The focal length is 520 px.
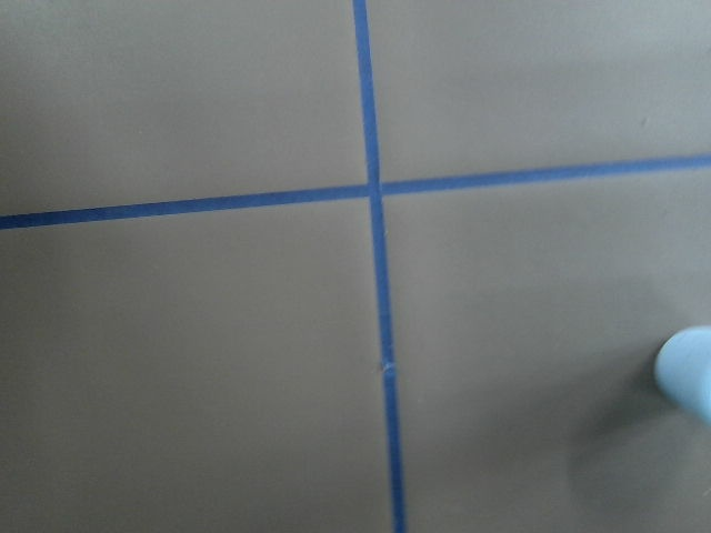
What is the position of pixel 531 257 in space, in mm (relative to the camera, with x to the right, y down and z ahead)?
(137, -10, 403)

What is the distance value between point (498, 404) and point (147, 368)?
27.4 cm

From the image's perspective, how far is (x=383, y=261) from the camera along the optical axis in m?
0.41

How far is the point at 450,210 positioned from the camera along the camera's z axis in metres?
0.41

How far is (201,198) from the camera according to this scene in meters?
0.41

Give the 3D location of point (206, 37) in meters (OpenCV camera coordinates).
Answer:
(-0.120, -0.187, 0.414)

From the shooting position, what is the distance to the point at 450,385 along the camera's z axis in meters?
0.40

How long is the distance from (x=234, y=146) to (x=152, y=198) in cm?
7.7

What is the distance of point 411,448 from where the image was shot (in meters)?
0.40

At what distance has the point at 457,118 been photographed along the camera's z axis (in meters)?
0.41

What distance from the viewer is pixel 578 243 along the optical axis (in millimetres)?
403

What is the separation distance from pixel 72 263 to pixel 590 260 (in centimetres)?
40.6

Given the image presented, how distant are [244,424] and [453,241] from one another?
0.22 m

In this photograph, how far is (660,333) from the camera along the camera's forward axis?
1.310ft

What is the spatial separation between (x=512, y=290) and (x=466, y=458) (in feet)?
0.44

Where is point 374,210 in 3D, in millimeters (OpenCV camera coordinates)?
(15, -47, 406)

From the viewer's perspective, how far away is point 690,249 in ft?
1.32

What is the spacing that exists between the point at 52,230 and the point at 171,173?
0.342 ft
